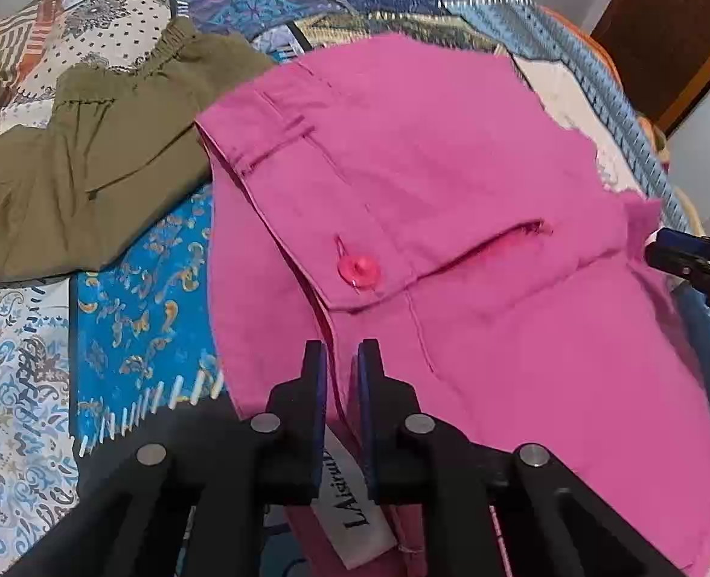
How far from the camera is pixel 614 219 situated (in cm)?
20.3

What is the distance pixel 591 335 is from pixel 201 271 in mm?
207

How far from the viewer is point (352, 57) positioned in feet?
0.697

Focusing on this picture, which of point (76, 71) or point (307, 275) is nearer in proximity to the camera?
point (307, 275)

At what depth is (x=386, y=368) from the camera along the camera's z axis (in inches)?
5.01

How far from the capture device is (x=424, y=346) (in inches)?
5.44

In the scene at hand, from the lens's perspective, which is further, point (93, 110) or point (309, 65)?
point (93, 110)

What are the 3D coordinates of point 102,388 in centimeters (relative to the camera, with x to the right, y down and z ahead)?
(-14.5, 6.2, 17.4)

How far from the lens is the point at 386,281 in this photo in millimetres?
141

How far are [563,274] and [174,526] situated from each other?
20.1 centimetres

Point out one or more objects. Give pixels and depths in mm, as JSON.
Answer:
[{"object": "pink pants", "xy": [438, 208], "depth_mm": 168}, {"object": "bed", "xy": [142, 293], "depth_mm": 190}]

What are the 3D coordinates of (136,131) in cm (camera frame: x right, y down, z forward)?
(-18.2, -12.8, 25.0)

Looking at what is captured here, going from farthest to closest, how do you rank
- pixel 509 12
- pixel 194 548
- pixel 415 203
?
pixel 509 12 → pixel 415 203 → pixel 194 548

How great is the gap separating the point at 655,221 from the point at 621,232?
0.190 feet

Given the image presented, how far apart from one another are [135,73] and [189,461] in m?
0.378

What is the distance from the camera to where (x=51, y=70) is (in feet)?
0.865

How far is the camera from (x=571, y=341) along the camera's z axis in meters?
0.165

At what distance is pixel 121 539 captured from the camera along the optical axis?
44 mm
